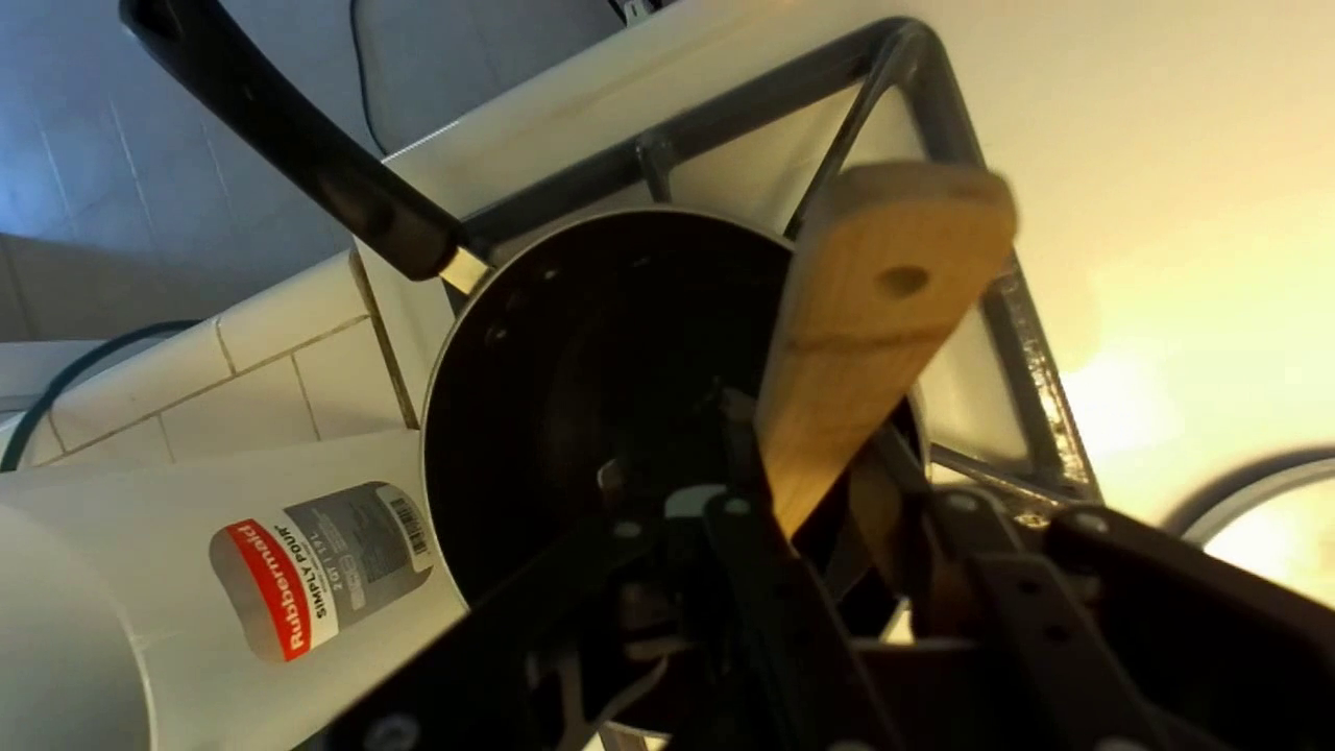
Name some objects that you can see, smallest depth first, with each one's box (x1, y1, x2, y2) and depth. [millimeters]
white plastic pitcher: [0, 431, 465, 750]; 238 mm
white gas stove: [364, 0, 1335, 524]; 307 mm
black stove grate: [464, 18, 1101, 526]; 322 mm
black saucepan: [121, 0, 792, 601]; 349 mm

